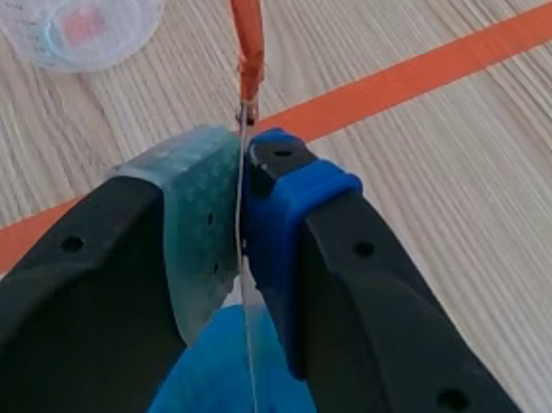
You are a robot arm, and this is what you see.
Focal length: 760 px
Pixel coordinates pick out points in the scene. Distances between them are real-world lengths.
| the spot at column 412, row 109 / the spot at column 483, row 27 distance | 5.9 cm |
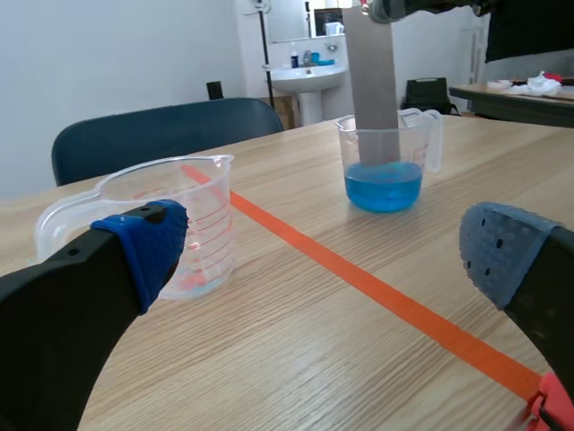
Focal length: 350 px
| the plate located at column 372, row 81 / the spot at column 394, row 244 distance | 15.4 cm |
